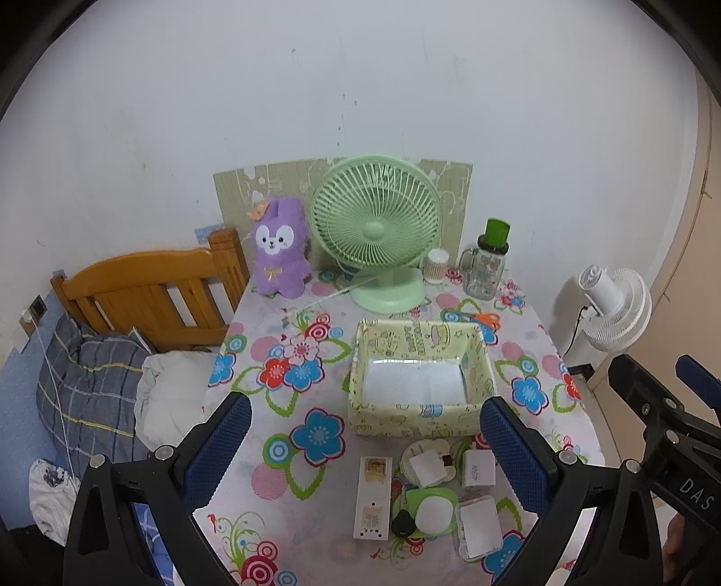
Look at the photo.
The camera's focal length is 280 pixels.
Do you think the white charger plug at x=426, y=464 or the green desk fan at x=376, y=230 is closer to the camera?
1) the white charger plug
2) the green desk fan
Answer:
1) the white charger plug
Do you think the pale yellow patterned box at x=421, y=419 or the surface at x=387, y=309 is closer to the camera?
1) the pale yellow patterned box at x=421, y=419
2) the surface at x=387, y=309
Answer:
1) the pale yellow patterned box at x=421, y=419
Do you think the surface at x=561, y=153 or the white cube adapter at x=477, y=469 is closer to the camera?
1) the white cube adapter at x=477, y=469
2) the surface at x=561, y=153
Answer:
1) the white cube adapter at x=477, y=469
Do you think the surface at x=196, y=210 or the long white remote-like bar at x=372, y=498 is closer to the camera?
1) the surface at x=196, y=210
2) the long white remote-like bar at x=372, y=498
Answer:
2) the long white remote-like bar at x=372, y=498
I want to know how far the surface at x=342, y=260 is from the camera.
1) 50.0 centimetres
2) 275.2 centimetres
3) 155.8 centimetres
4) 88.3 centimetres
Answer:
1) 50.0 centimetres
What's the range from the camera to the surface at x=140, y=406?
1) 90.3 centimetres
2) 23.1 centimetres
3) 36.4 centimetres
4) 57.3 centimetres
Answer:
4) 57.3 centimetres
